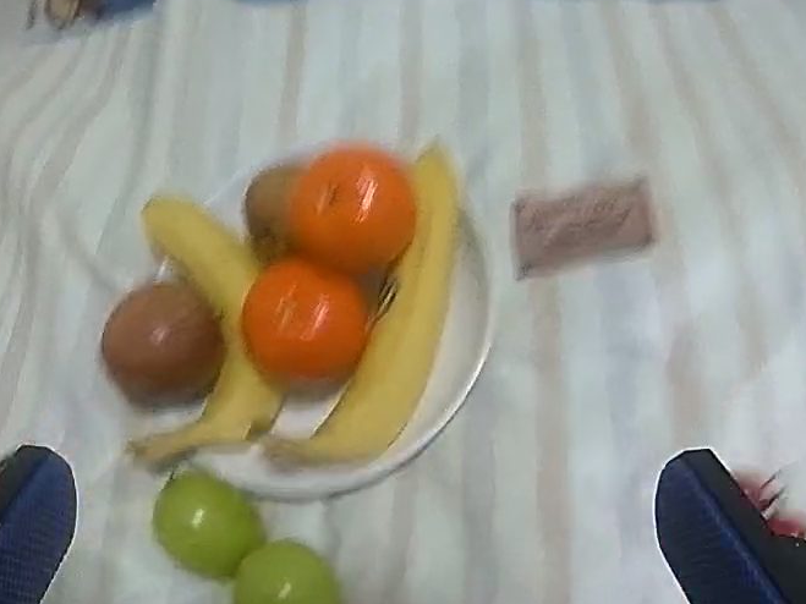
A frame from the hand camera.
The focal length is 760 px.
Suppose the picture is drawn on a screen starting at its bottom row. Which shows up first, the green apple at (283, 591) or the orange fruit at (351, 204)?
the green apple
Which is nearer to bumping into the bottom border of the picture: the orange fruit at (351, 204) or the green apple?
the green apple
